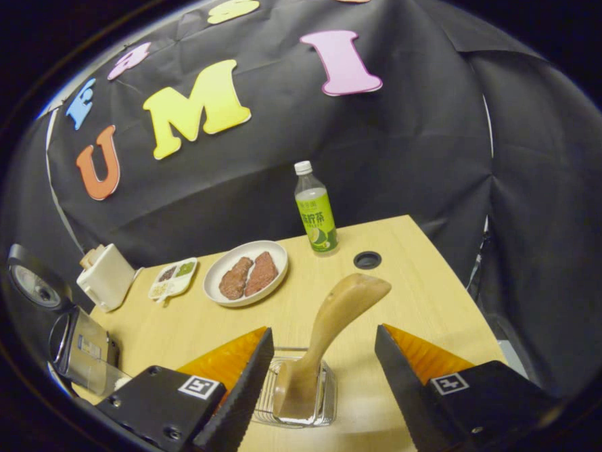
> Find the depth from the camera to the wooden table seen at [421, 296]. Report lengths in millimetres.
about 295 millimetres
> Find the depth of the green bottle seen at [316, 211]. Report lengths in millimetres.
about 389 millimetres
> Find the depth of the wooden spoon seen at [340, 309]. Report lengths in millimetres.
about 119 millimetres
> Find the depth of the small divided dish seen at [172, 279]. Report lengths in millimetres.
about 503 millimetres
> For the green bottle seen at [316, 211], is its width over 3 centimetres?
yes
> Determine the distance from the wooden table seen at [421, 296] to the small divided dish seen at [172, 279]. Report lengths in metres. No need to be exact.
about 0.60 metres
